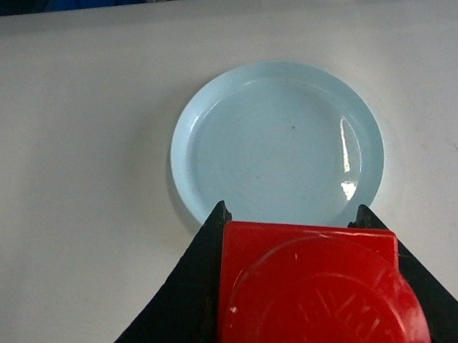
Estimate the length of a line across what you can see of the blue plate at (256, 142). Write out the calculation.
True size ≈ 18.5 cm
Opposite edges: (172, 141), (382, 144)
Size in pixels = sqrt((382 - 172)^2 + (144 - 141)^2) = 210 px
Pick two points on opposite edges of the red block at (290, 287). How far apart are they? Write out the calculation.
True size ≈ 3.1 cm
Opposite edges: (219, 287), (412, 287)
Size in pixels = 412 - 219 = 193 px
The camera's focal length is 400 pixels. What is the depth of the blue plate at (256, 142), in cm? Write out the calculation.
Depth = focal length * true size / size in pixels = 400 * 18.5 / 210 = 35.2 cm
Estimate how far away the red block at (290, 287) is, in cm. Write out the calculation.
Depth = focal length * true size / size in pixels = 400 * 3.1 / 193 = 6.4 cm
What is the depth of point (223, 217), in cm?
8.4
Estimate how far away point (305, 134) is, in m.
0.365
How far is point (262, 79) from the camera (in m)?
0.393
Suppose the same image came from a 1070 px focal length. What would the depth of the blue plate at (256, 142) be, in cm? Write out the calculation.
Depth = focal length * true size / size in pixels = 1070 * 18.5 / 210 = 94.3 cm
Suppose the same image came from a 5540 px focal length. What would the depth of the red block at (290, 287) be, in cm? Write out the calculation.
Depth = focal length * true size / size in pixels = 5540 * 3.1 / 193 = 89.0 cm
